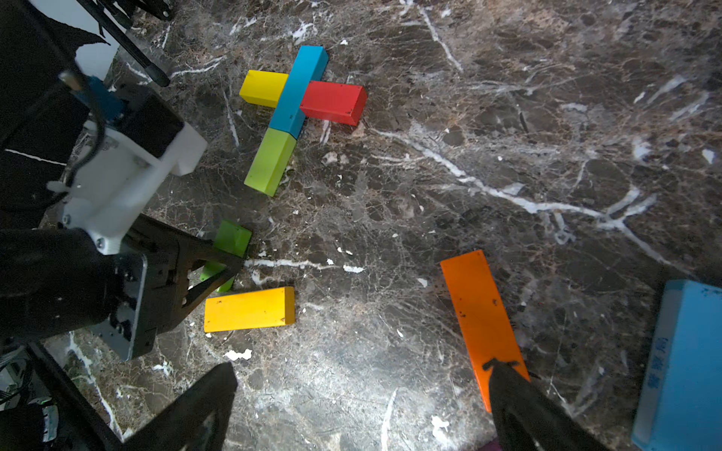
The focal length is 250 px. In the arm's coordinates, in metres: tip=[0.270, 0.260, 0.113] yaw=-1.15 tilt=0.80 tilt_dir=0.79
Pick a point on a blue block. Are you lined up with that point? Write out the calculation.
Blue block: pixel (312, 58)
Where the gripper would land, going straight down: (406, 342)
Error right in the image: about -0.080 m
Error up in the image: about 0.249 m
Image right, in the arm's axes = (cos(yaw), sin(yaw)) = (cos(-1.15), sin(-1.15)) = (0.408, -0.913)
Image up, in the arm's axes = (-sin(yaw), cos(yaw)) = (0.913, 0.408)
Move = error right * image right + error up * image up = -0.080 * (0.408, -0.913) + 0.249 * (0.913, 0.408) = (0.195, 0.175) m
Goal = tip + move = (0.270, 0.260) + (0.195, 0.175) = (0.465, 0.435) m
Distance to move = sqrt(0.195^2 + 0.175^2) = 0.262 m
Lined up (within 0.02 m)? 0.262 >= 0.02, so no
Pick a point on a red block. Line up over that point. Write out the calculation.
Red block: pixel (334, 102)
Where the gripper would land, going straight down: (406, 342)
Error right in the image: about -0.054 m
Error up in the image: about 0.195 m
Image right, in the arm's axes = (cos(yaw), sin(yaw)) = (cos(-1.15), sin(-1.15)) = (0.408, -0.913)
Image up, in the arm's axes = (-sin(yaw), cos(yaw)) = (0.913, 0.408)
Move = error right * image right + error up * image up = -0.054 * (0.408, -0.913) + 0.195 * (0.913, 0.408) = (0.156, 0.129) m
Goal = tip + move = (0.270, 0.260) + (0.156, 0.129) = (0.426, 0.389) m
Distance to move = sqrt(0.156^2 + 0.129^2) = 0.202 m
Lined up before the move (within 0.02 m)? 0.202 >= 0.02, so no
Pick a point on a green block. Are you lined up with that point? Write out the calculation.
Green block: pixel (274, 152)
Where the gripper would land, going straight down: (406, 342)
Error right in the image: about -0.119 m
Error up in the image: about 0.160 m
Image right, in the arm's axes = (cos(yaw), sin(yaw)) = (cos(-1.15), sin(-1.15)) = (0.408, -0.913)
Image up, in the arm's axes = (-sin(yaw), cos(yaw)) = (0.913, 0.408)
Move = error right * image right + error up * image up = -0.119 * (0.408, -0.913) + 0.160 * (0.913, 0.408) = (0.098, 0.174) m
Goal = tip + move = (0.270, 0.260) + (0.098, 0.174) = (0.368, 0.434) m
Distance to move = sqrt(0.098^2 + 0.174^2) = 0.200 m
Lined up (within 0.02 m)? 0.200 >= 0.02, so no
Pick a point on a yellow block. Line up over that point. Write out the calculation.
Yellow block: pixel (259, 309)
Where the gripper would land, going straight down: (406, 342)
Error right in the image: about -0.123 m
Error up in the image: about 0.021 m
Image right, in the arm's axes = (cos(yaw), sin(yaw)) = (cos(-1.15), sin(-1.15)) = (0.408, -0.913)
Image up, in the arm's axes = (-sin(yaw), cos(yaw)) = (0.913, 0.408)
Move = error right * image right + error up * image up = -0.123 * (0.408, -0.913) + 0.021 * (0.913, 0.408) = (-0.031, 0.121) m
Goal = tip + move = (0.270, 0.260) + (-0.031, 0.121) = (0.239, 0.381) m
Distance to move = sqrt((-0.031)^2 + 0.121^2) = 0.125 m
Lined up before the move (within 0.02 m)? 0.125 >= 0.02, so no
